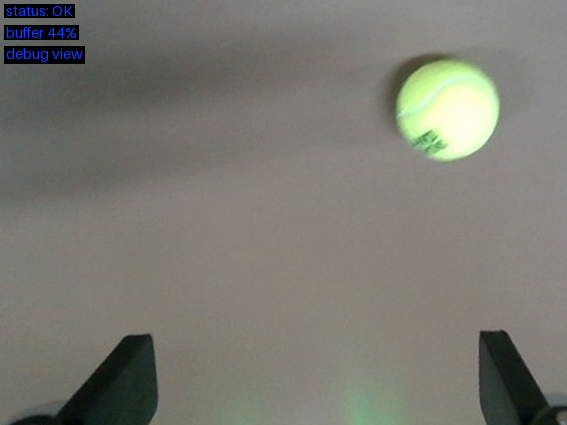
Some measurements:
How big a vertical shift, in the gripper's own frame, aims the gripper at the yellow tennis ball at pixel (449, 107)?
Up: 5.9cm.

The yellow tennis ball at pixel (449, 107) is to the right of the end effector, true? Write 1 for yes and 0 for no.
1

